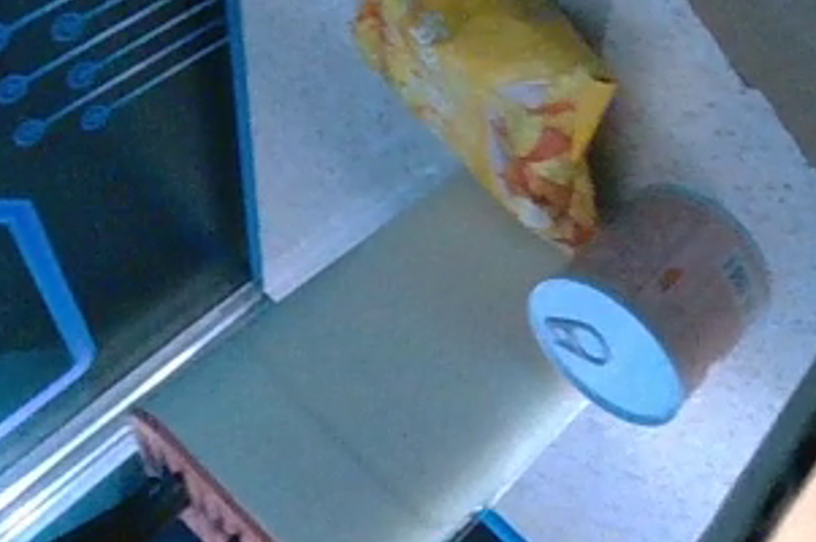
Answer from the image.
[INFO] the small can at pixel (651, 313) span (cm): 9.5
[INFO] camera-to-small can at pixel (651, 313) distance (cm): 38.8
